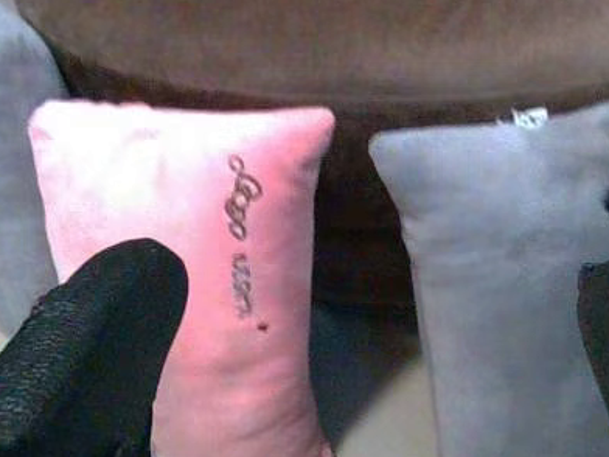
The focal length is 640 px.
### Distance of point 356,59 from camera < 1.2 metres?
Yes

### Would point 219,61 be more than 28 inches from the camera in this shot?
No

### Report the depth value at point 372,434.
Somewhere near 671 millimetres.

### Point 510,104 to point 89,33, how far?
They're about 366 millimetres apart.

